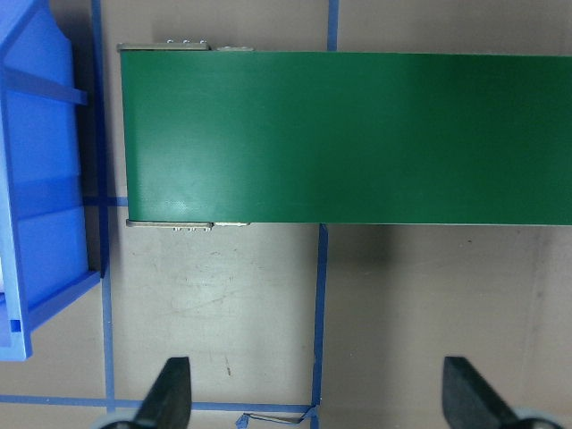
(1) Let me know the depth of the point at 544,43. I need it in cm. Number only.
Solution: 42.2
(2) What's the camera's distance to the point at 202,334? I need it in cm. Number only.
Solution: 47.2
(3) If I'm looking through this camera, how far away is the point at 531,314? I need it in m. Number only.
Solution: 0.468
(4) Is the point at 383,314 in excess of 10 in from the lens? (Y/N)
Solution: Y
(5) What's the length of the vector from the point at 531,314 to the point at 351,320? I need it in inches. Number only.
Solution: 8.0
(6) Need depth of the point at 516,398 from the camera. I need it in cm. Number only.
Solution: 48.4
